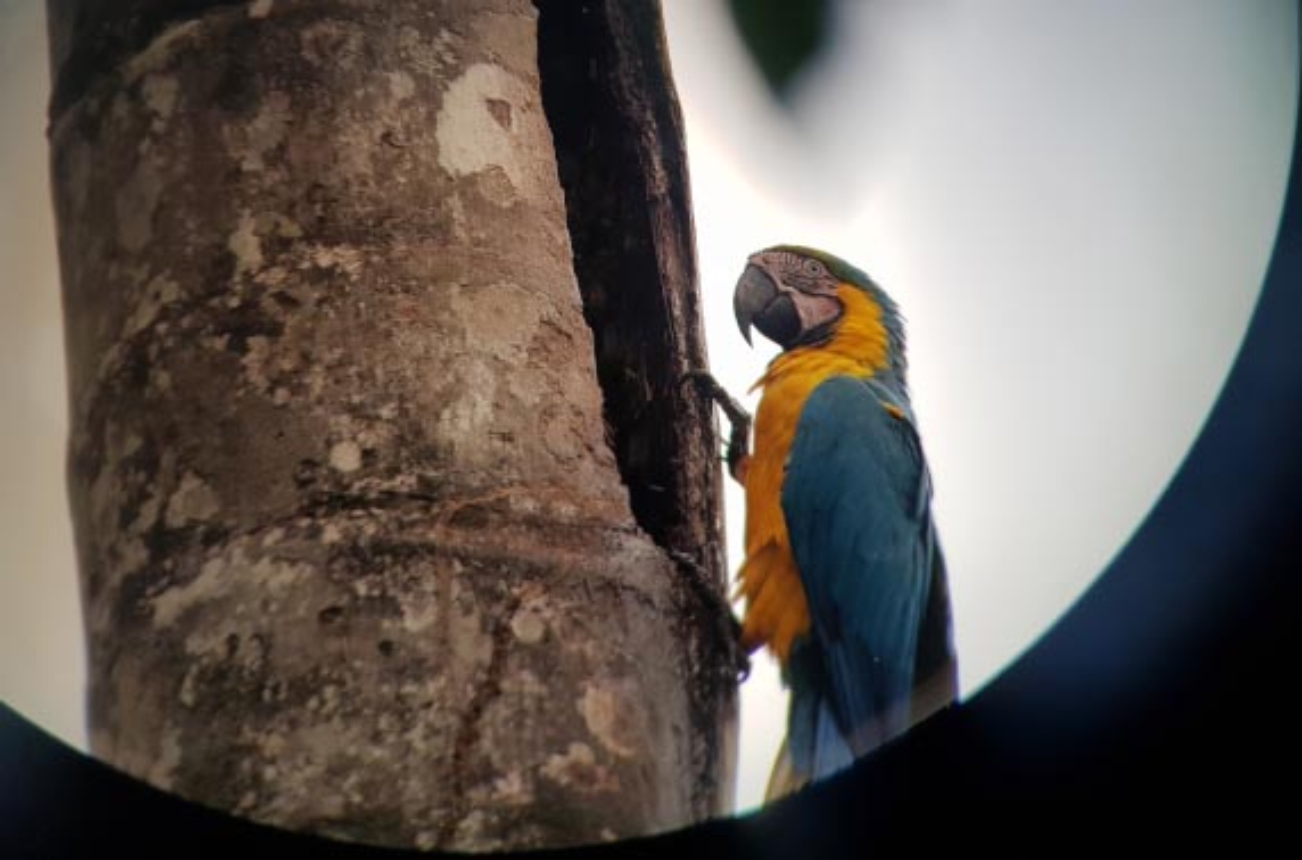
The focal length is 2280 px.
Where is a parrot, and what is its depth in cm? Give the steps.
Pixel: (838, 515)
Endpoints: (811, 251), (856, 756)
Span in the image = √((856 − 811)² + (756 − 251)²) = 507 px
Real span ≈ 39.0 cm
Depth = focal length × real span / span in the image = 2280 × 39.0 / 507 = 175.4 cm
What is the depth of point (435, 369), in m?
1.220
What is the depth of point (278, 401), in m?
1.211
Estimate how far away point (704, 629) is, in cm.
126.3
